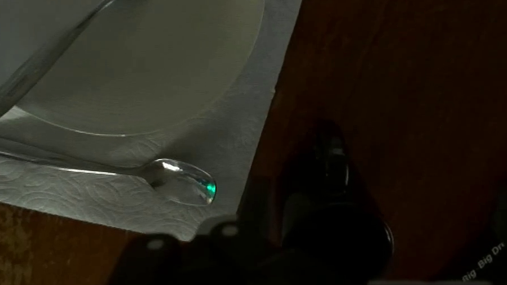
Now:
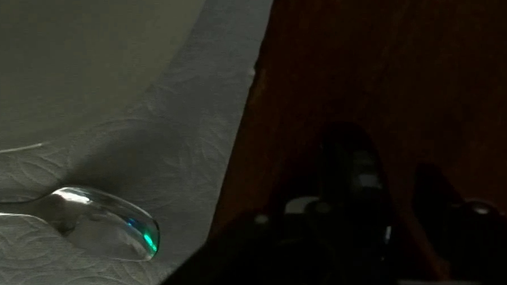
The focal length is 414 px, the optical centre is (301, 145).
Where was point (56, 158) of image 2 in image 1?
[157, 140]
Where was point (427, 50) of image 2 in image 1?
[378, 78]
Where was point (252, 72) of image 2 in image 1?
[273, 90]
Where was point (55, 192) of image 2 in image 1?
[155, 162]
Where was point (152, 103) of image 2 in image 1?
[214, 109]
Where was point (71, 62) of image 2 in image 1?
[173, 85]
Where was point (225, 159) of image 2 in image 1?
[255, 144]
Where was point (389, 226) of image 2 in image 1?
[348, 174]
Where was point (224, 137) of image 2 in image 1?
[255, 130]
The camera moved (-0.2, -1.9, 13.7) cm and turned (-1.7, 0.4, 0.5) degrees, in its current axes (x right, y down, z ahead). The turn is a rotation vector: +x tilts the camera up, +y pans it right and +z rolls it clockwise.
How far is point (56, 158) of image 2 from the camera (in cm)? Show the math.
Same point in image 1: (157, 140)
Lens distortion: small
With the camera's turn undone = (157, 140) rotated by (1.7, -0.4, -0.5) degrees = (154, 129)
Shift in x = 154 − 56 = 98 px
Pixels from centre = 154 − 301 = -147 px
Depth = (focal length × move right − pixels from centre × move ahead) ÷ shift = (414 × (-0.2) − (-147) × 13.7) ÷ 98 = (-82.8 − (-2013.9)) ÷ 98 = 1931.1 ÷ 98 = 19.7 cm
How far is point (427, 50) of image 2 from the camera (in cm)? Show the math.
Same point in image 1: (378, 78)
Lens distortion: small
With the camera's turn undone = (378, 78) rotated by (1.7, -0.4, -0.5) degrees = (375, 65)
Shift in x = 375 − 427 = -52 px
Pixels from centre = 375 − 301 = 74 px
Depth = (focal length × move right − pixels from centre × move ahead) ÷ shift = (414 × (-0.2) − 74 × 13.7) ÷ (-52) = (-82.8 − 1013.8) ÷ (-52) = -1096.6 ÷ (-52) = 21.1 cm
